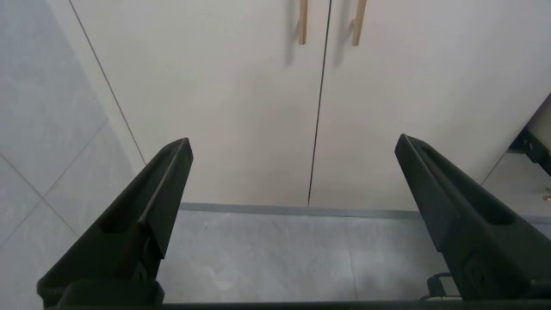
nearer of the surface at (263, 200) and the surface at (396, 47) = The surface at (396, 47)
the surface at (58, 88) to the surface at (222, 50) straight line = 0.267 meters
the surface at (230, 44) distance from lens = 0.432 meters
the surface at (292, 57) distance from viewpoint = 0.439 meters
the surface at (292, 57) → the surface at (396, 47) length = 0.159 meters
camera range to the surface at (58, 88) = 0.434 meters
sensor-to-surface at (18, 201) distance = 0.385 meters
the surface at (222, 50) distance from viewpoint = 0.439 meters
